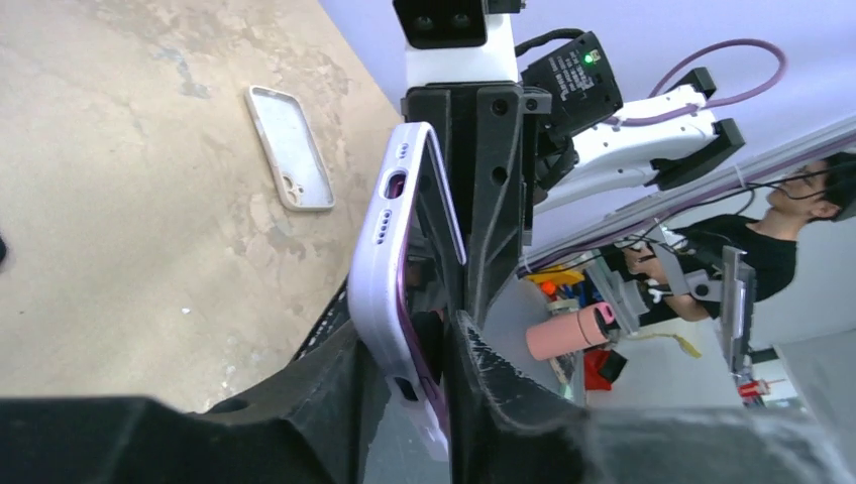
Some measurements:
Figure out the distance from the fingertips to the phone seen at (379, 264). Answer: Looks like 2 in.
